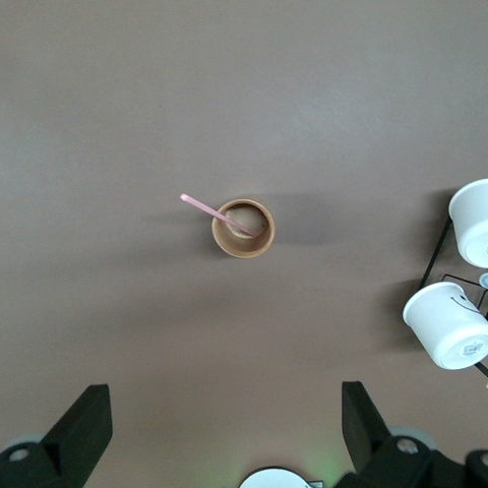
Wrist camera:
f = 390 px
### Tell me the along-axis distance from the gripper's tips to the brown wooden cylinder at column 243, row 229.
Close to 444 millimeters.

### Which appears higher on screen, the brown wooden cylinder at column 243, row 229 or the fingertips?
The brown wooden cylinder at column 243, row 229 is higher in the picture.

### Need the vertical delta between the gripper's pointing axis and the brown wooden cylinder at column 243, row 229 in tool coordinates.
Should be 34 millimeters up.

